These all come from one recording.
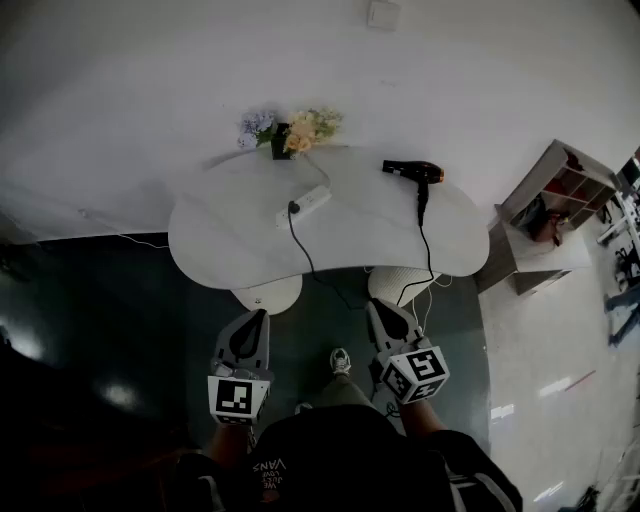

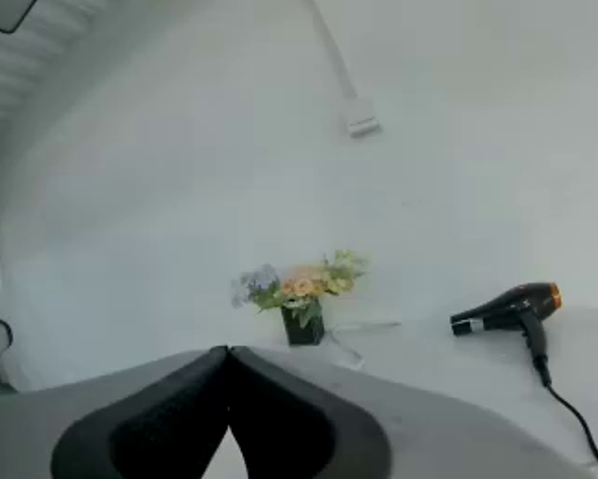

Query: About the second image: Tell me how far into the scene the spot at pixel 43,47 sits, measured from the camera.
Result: The depth of the spot at pixel 43,47 is 42.8 inches.
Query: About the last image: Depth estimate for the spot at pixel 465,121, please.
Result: In camera coordinates, the spot at pixel 465,121 has a depth of 28.3 inches.
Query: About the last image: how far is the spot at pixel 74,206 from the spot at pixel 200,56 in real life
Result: A string stretched from the spot at pixel 200,56 to the spot at pixel 74,206 would measure 42.2 inches.
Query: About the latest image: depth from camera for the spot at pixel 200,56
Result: The depth of the spot at pixel 200,56 is 36.3 inches.
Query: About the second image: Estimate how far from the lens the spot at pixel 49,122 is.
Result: The spot at pixel 49,122 has a depth from the camera of 50.1 inches.
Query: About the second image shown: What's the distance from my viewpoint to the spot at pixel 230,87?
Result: The spot at pixel 230,87 appears at a camera distance of 35.5 inches.
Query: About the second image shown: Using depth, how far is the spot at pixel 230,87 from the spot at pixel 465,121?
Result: The direct distance between the spot at pixel 230,87 and the spot at pixel 465,121 works out to 30.3 inches.
